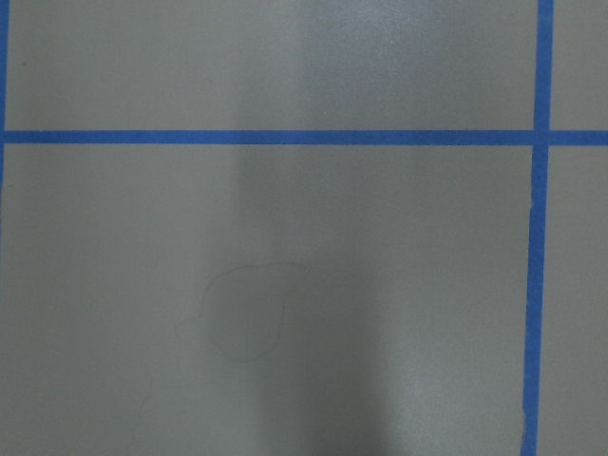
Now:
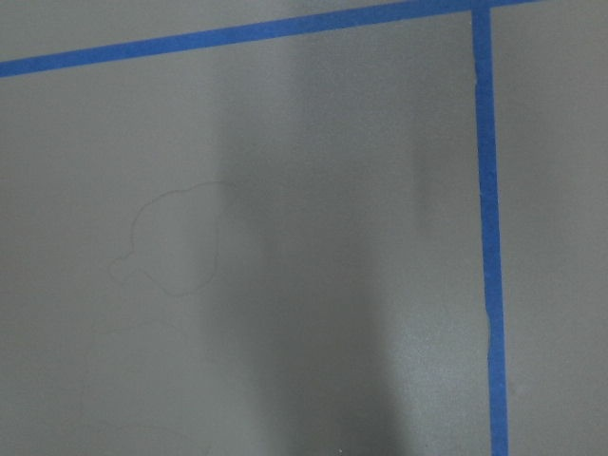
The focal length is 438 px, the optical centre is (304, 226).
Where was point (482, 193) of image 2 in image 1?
[528, 303]
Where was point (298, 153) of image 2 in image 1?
[367, 246]
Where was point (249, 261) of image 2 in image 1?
[309, 338]
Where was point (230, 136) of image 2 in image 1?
[306, 223]
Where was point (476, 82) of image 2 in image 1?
[531, 206]
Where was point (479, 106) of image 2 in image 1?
[532, 227]
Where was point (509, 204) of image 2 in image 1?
[552, 316]
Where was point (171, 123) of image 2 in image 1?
[254, 205]
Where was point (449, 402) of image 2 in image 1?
out of view
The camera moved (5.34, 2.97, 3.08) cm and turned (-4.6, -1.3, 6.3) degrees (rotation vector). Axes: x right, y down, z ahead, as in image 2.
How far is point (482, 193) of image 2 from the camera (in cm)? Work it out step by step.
In image 1: (528, 303)
Lens distortion: small
With the camera's turn undone = (528, 303) rotated by (4.6, 1.3, -6.3) degrees = (544, 242)
Disparity in x = 544 - 482 = 62 px
Pixels from centre = 544 - 304 = 240 px
Depth = (focal length * move right - pixels from centre * move ahead) / disparity = (438 * 5.34 - 240 * 3.08) / 62 = (2338.92 - 739.2) / 62 = 1599.72 / 62 = 25.8 cm
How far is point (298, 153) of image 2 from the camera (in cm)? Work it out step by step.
In image 1: (367, 246)
Lens distortion: small
With the camera's turn undone = (367, 246) rotated by (4.6, 1.3, -6.3) degrees = (377, 203)
Disparity in x = 377 - 298 = 79 px
Pixels from centre = 377 - 304 = 73 px
Depth = (focal length * move right - pixels from centre * move ahead) / disparity = (438 * 5.34 - 73 * 3.08) / 79 = (2338.92 - 224.84) / 79 = 2114.08 / 79 = 26.8 cm
